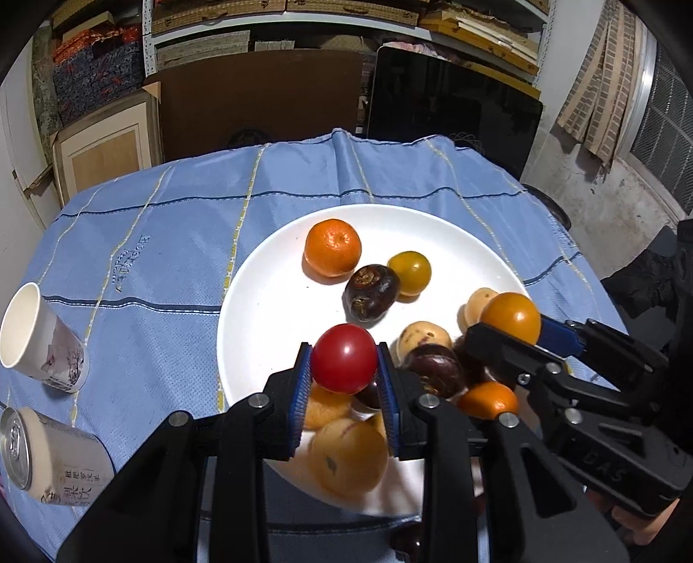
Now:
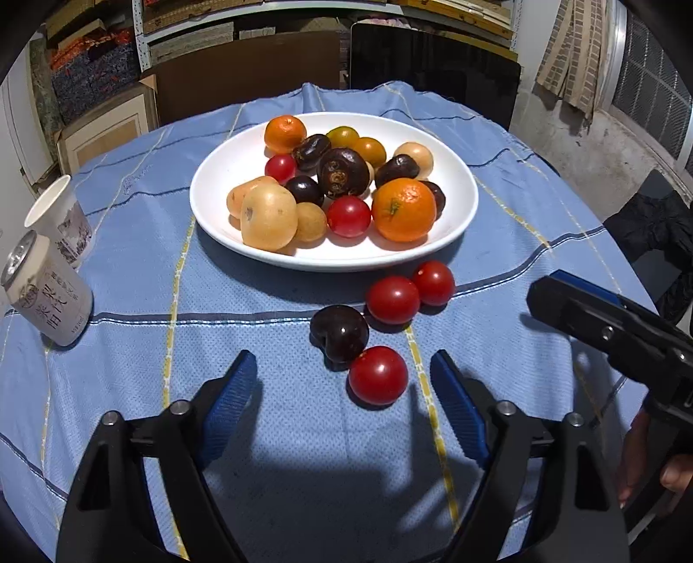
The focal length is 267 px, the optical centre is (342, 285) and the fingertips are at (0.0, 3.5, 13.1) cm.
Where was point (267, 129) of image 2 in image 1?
[310, 240]
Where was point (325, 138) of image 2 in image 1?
[394, 280]
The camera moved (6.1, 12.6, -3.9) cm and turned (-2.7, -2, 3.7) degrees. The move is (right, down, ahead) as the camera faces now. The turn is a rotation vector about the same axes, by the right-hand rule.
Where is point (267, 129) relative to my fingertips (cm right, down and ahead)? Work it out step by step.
Same point in image 1: (310, 240)
Lens distortion: too large to triangulate
Estimated depth ≈ 24.3 cm
Right of the camera ≈ -8.0 cm
Down from the camera ≈ -16.7 cm
From the fingertips = (right, down, depth) - fingertips = (-8.0, -16.7, 24.3) - (0.0, 3.5, 13.1) = (-8.0, -20.2, 11.2) cm
Would closing now pinch that exact spot? no
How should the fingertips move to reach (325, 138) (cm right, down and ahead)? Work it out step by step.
Same point in image 1: (394, 280)
Lens distortion: too large to triangulate
Estimated depth ≈ 23.0 cm
Right of the camera ≈ -1.6 cm
Down from the camera ≈ -14.2 cm
From the fingertips = (right, down, depth) - fingertips = (-1.6, -14.2, 23.0) - (0.0, 3.5, 13.1) = (-1.6, -17.7, 9.9) cm
Would closing now pinch that exact spot? no
